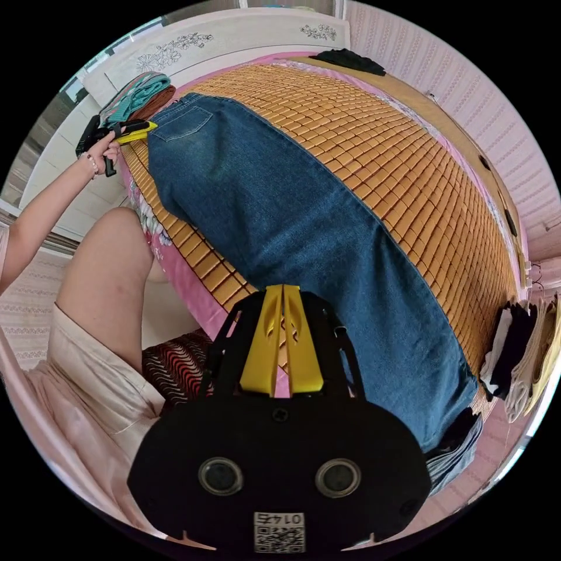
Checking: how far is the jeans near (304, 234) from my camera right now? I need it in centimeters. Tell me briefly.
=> Roughly 22.6 centimeters from the viewpoint.
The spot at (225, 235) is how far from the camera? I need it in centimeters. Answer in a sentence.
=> It's about 23.7 centimeters away.
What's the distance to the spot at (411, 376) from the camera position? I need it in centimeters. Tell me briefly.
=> Roughly 21.3 centimeters from the viewpoint.
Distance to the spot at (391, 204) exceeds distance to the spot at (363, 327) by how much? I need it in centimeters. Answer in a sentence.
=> It's 3.6 centimeters farther away.
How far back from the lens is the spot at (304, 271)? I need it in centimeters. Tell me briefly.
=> 22.8 centimeters from the camera.
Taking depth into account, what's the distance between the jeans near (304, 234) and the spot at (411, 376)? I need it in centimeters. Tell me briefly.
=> About 30.9 centimeters apart.
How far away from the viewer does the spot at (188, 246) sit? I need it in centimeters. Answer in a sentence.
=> It's about 24.6 centimeters away.
